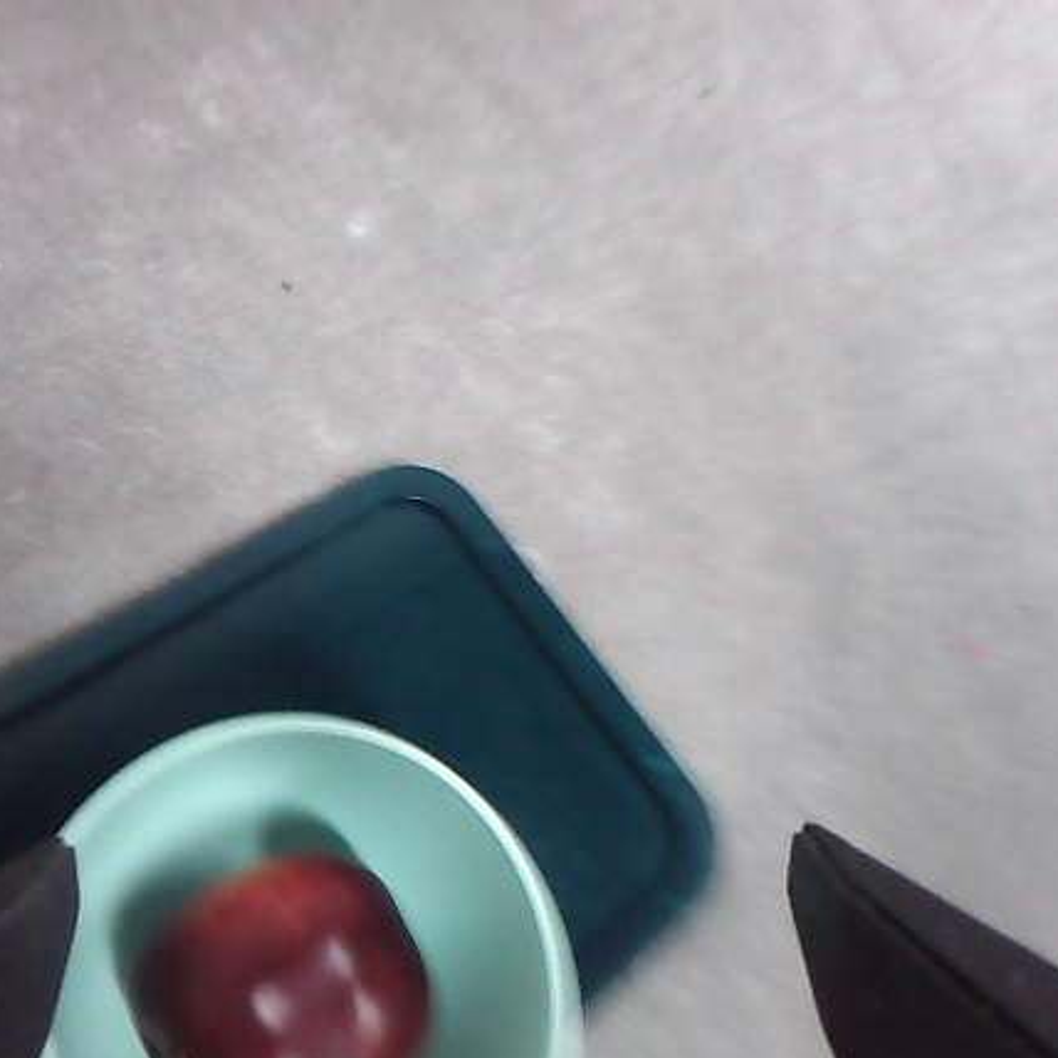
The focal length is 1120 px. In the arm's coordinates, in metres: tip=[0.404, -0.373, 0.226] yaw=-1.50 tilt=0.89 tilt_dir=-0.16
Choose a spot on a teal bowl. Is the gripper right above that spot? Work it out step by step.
Teal bowl: pixel (236, 792)
Going straight down, the gripper lands at: (279, 1032)
Gap right in the picture: about -0.012 m
Gap up in the picture: about 0.057 m
Picture right, in the arm's axes = (cos(yaw), sin(yaw)) = (cos(-1.50), sin(-1.50)) = (0.071, -0.997)
Picture up, in the arm's axes = (-sin(yaw), cos(yaw)) = (0.997, 0.071)
Move = gap right * picture right + gap up * picture up = -0.012 * (0.071, -0.997) + 0.057 * (0.997, 0.071) = (0.056, 0.016) m
Target = tip + move = (0.404, -0.373) + (0.056, 0.016) = (0.460, -0.357) m
Distance to move = sqrt(0.056^2 + 0.016^2) = 0.058 m
Lined up (within 0.02 m)? 0.058 >= 0.02, so no
